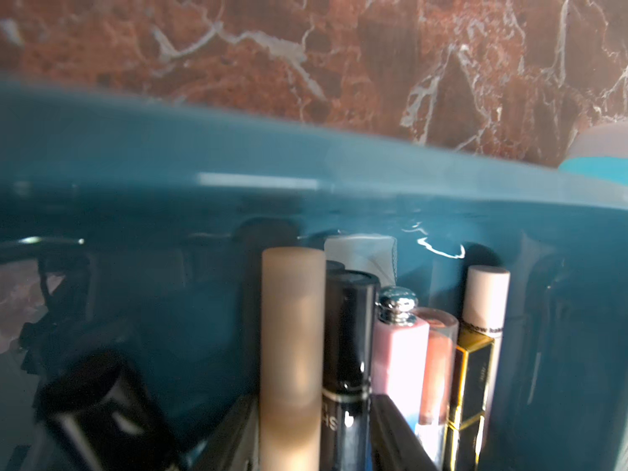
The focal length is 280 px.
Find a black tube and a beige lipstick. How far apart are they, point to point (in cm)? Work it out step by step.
Black tube: pixel (349, 349), depth ~ 9.7 cm
Beige lipstick: pixel (292, 349), depth ~ 8.4 cm
Offset across the image ~ 1.9 cm
Depth offset = 9.7 - 8.4 = 1.3 cm
Total distance = sqrt(offset across the image**2 + depth offset**2) = sqrt(1.9**2 + 1.3**2) = 2.3 cm
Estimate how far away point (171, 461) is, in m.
0.079
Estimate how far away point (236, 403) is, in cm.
8.9
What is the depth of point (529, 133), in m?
0.169
